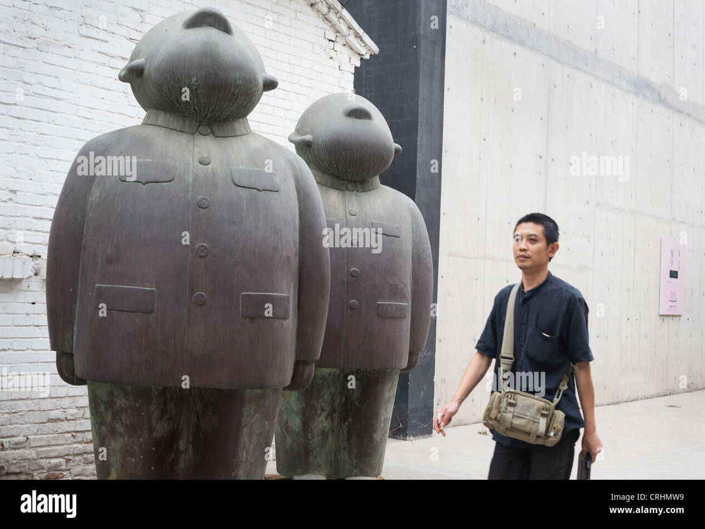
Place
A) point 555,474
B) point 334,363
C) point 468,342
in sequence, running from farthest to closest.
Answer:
point 468,342 → point 334,363 → point 555,474

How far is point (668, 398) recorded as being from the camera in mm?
11275

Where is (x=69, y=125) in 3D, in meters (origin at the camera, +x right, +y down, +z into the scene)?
(-1.79, -0.88, 4.97)

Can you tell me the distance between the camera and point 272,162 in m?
3.34

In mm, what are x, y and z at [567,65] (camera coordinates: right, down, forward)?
(2579, -2390, 9462)

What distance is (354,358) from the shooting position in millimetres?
4258

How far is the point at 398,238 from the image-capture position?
175 inches

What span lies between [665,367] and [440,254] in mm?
5518

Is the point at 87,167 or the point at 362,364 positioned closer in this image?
the point at 87,167

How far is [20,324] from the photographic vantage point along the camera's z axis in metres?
4.81

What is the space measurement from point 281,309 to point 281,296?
0.05m

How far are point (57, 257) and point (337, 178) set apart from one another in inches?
69.1

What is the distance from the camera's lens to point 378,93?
7.46 meters

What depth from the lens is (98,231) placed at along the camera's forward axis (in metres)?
3.07

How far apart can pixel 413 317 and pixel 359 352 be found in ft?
1.69

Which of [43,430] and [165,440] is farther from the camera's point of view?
[43,430]

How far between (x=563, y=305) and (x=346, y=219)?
1.53 metres

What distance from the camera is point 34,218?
4.83 metres

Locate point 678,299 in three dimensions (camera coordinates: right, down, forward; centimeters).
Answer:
(484, 52, 1170)

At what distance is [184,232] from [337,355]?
143cm

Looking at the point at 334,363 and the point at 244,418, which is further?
the point at 334,363

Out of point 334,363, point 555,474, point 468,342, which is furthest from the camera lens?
point 468,342
